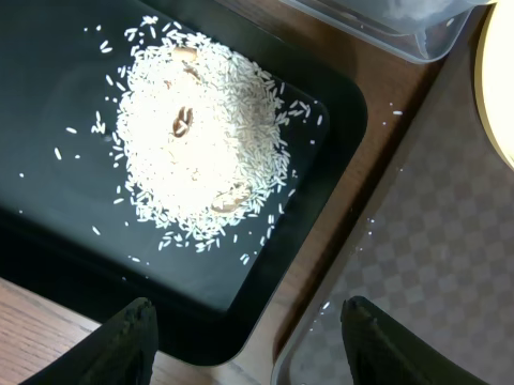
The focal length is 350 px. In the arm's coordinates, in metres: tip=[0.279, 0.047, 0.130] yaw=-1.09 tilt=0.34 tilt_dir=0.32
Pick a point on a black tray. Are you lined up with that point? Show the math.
Black tray: at (12, 87)
Going straight down, the gripper lands at: (233, 219)
Error right in the picture ≈ -0.139 m
Error up in the picture ≈ 0.082 m
Picture right, in the arm's axes = (cos(yaw), sin(yaw)) = (cos(-1.09), sin(-1.09)) = (0.462, -0.887)
Picture up, in the arm's axes = (-sin(yaw), cos(yaw)) = (0.887, 0.462)
Move = error right · picture right + error up · picture up = -0.139 · (0.462, -0.887) + 0.082 · (0.887, 0.462) = (0.009, 0.161) m
Target = tip + move = (0.279, 0.047) + (0.009, 0.161) = (0.288, 0.208) m
Distance to move = √(0.009² + 0.161²) = 0.161 m
Lined up (within 0.02 m)? 0.161 ≥ 0.02, so no
